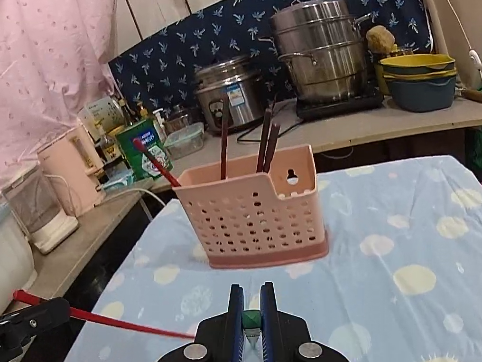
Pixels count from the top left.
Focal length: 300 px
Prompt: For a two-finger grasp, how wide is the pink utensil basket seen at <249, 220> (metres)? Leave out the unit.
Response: 0.180

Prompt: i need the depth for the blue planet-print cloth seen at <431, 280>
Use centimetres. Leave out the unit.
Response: 30.1

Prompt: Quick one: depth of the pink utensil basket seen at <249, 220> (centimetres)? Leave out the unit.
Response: 38.9

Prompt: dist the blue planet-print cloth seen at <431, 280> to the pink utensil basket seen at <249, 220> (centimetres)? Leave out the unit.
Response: 24.5

